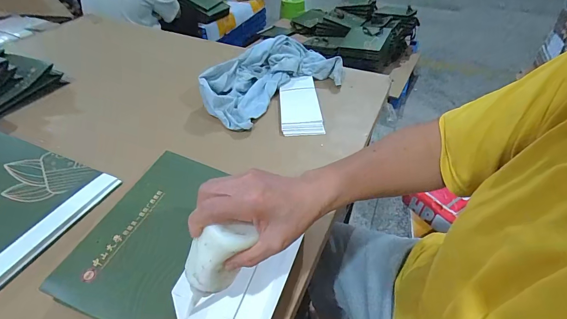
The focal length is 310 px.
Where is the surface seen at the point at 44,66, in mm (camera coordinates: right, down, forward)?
(-590, -229, 758)

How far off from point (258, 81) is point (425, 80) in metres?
1.835

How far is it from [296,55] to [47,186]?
61.1 centimetres

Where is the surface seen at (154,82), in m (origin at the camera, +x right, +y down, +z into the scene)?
(-0.402, -0.239, 0.957)

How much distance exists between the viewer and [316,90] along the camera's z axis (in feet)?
2.547

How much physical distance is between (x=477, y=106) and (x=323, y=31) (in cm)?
195.7

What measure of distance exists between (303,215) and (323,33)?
2.029 meters

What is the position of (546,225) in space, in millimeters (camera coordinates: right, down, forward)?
(162, 41, 189)

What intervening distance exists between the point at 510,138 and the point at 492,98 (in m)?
0.050

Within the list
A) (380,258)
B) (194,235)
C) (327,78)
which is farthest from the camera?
(327,78)

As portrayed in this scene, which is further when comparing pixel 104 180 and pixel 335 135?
pixel 335 135

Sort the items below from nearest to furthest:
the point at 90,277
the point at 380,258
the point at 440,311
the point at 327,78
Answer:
the point at 440,311, the point at 90,277, the point at 380,258, the point at 327,78

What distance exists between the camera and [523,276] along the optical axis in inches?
7.33

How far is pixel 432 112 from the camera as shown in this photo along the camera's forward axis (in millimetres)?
2017

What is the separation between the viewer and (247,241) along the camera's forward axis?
281 mm

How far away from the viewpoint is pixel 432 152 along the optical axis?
0.364 metres

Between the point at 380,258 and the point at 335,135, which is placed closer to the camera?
the point at 380,258

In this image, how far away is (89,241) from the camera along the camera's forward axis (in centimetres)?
41.2

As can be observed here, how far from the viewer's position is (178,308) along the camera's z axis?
37.2 cm

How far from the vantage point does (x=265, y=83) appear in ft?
2.541

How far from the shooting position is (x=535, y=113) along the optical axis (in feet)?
0.811

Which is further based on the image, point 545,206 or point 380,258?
point 380,258

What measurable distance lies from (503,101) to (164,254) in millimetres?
437
